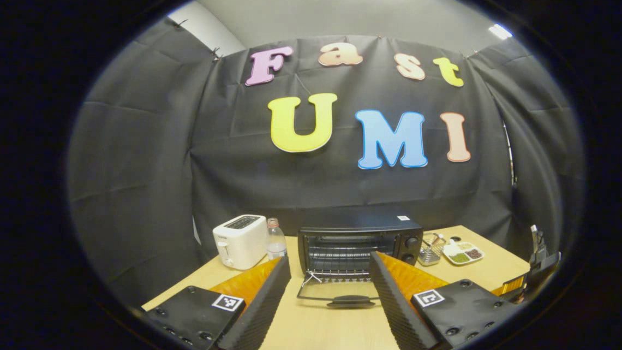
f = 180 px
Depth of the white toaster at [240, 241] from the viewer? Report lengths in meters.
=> About 0.510 meters
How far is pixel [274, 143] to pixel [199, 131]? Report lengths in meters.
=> About 0.505 meters
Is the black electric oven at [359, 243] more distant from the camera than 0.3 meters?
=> Yes
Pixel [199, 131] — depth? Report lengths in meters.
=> About 0.871 meters
